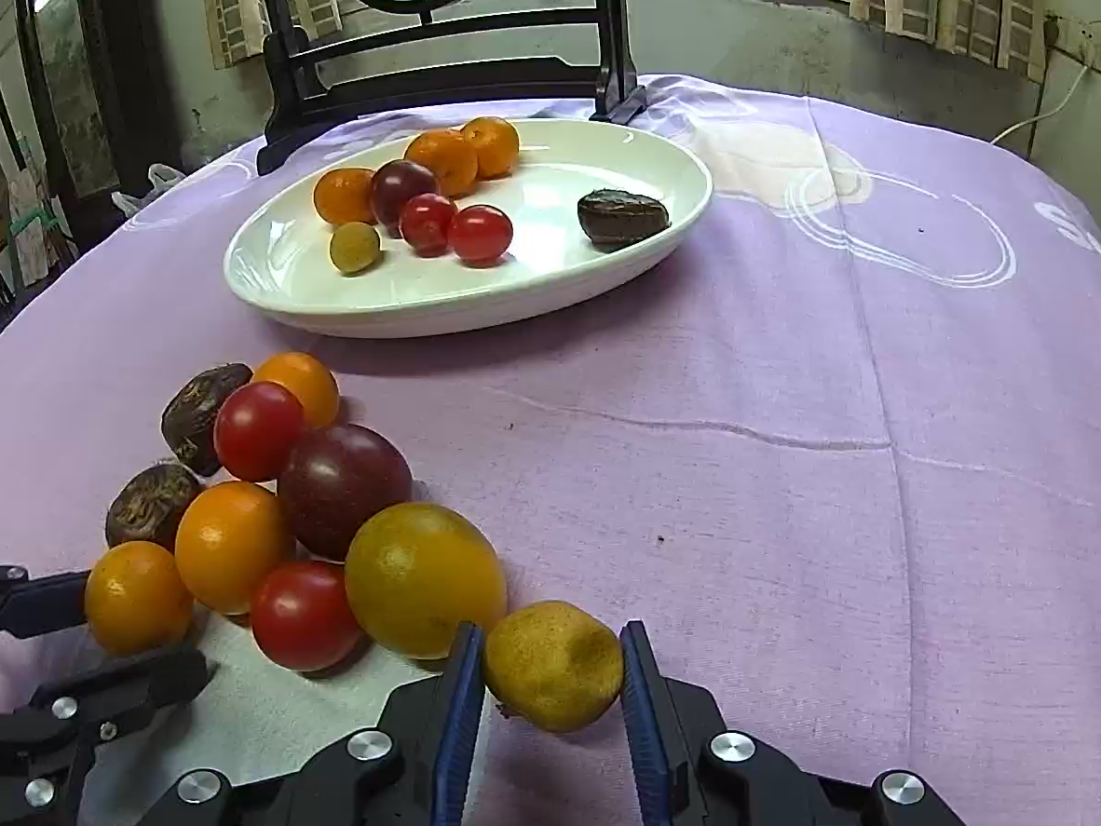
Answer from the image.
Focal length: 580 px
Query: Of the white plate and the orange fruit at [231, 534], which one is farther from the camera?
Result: Out of the orange fruit at [231, 534] and the white plate, the one further from the camera is the white plate.
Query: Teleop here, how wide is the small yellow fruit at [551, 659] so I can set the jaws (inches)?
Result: For the small yellow fruit at [551, 659], the width is 1.1 inches.
